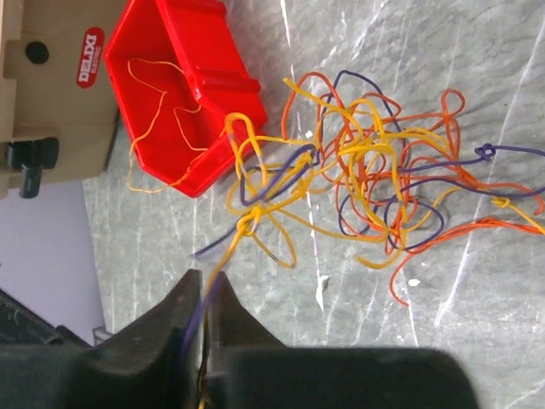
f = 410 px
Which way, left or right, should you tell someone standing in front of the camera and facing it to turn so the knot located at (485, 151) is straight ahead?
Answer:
left
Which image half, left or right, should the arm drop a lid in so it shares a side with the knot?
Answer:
right
